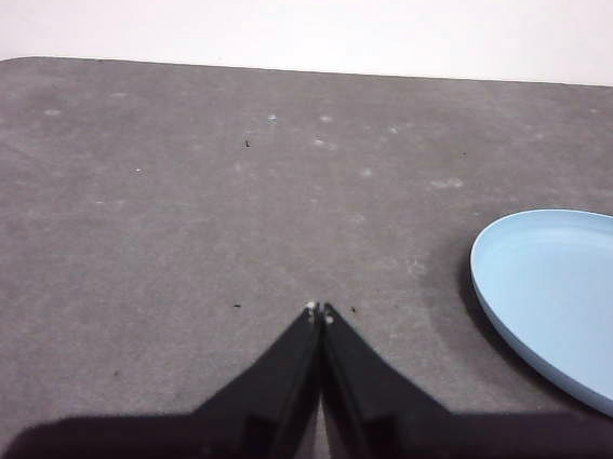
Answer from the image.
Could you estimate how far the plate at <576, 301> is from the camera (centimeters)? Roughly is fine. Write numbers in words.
Thirty-three centimetres.

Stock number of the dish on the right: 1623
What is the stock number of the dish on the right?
The stock number of the dish is 1623.

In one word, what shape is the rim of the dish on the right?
Round

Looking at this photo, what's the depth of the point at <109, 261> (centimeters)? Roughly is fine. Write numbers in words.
Thirty-three centimetres.

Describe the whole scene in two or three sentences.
A smooth light blue dish sits at the right side of a mottled grey-brown surface, partly cut off by the edge of the photo. The dark fingers of a gripper reach in from the bottom, and a plain pale wall or background runs along the top.

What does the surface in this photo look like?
It is a flat, mottled grey-brown surface with a few small pale and dark specks.

